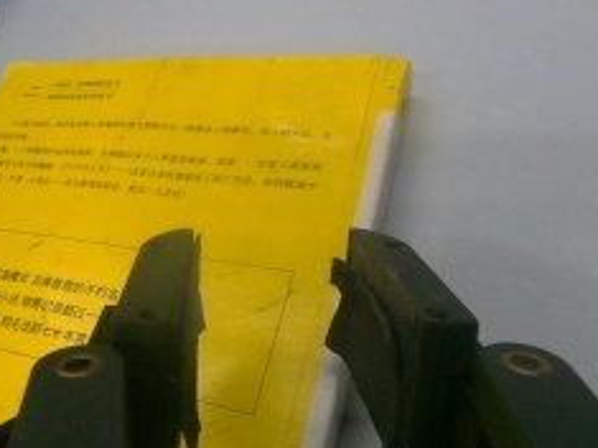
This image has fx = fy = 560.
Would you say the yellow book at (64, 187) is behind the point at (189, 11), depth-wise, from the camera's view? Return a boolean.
false
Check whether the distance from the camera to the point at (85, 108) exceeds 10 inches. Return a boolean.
false
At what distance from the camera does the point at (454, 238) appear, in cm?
approx. 14.2 centimeters
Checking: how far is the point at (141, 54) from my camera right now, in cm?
approx. 21.7 centimeters
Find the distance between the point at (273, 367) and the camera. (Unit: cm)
approx. 11.6 centimeters
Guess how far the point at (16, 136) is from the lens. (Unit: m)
approx. 0.174 meters
